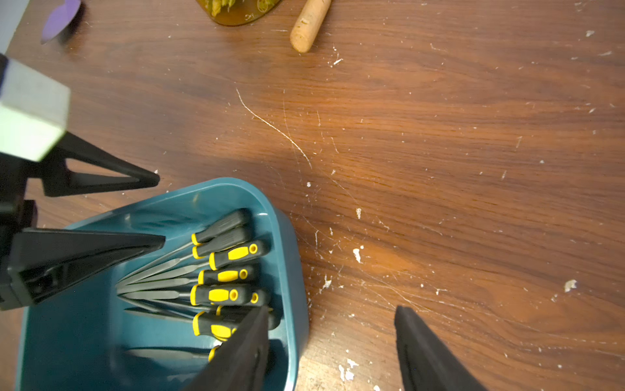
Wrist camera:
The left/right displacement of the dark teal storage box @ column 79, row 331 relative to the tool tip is 25.1 centimetres left.
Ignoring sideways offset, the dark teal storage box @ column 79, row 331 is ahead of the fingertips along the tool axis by 7.8 centimetres.
